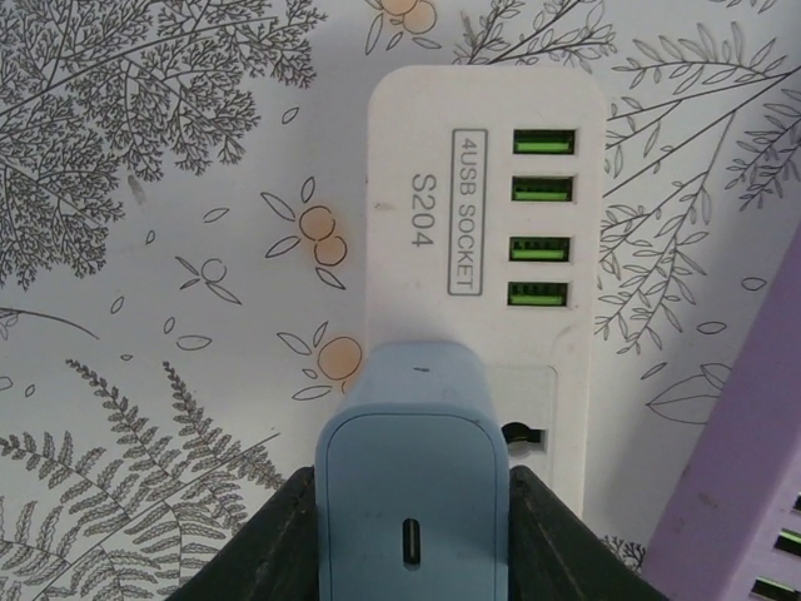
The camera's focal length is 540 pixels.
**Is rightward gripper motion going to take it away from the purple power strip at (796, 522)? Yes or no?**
no

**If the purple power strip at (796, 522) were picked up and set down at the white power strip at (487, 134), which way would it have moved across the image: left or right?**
left

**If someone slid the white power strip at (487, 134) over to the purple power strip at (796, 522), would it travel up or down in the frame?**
down

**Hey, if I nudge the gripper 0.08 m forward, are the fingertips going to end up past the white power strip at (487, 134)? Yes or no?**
yes

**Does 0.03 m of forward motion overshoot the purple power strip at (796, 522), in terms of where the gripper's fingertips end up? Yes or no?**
yes

